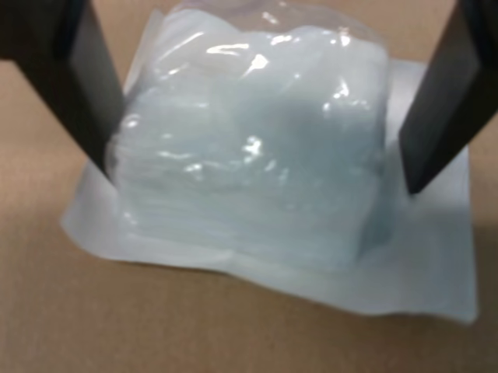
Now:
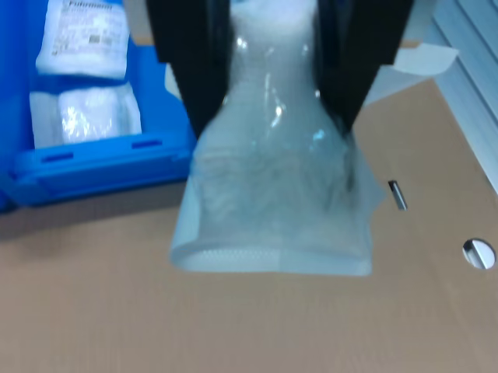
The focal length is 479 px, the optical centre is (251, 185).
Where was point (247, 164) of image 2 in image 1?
moved
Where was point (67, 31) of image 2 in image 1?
out of view
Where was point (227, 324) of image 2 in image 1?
out of view
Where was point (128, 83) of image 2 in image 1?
out of view
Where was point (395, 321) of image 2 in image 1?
out of view
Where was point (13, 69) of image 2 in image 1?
out of view
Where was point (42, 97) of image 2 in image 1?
out of view
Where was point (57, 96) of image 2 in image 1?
out of view
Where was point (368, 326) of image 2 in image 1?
out of view
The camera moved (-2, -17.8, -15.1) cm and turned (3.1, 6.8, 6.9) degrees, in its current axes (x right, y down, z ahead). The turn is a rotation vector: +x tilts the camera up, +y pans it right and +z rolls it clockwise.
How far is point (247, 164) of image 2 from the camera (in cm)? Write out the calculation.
Match in image 1: it moved, so can't triangulate
Estimated depth: about 9.9 cm
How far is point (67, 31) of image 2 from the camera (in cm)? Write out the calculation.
Match in image 1: out of view, so can't triangulate
Estimated depth: about 39.6 cm
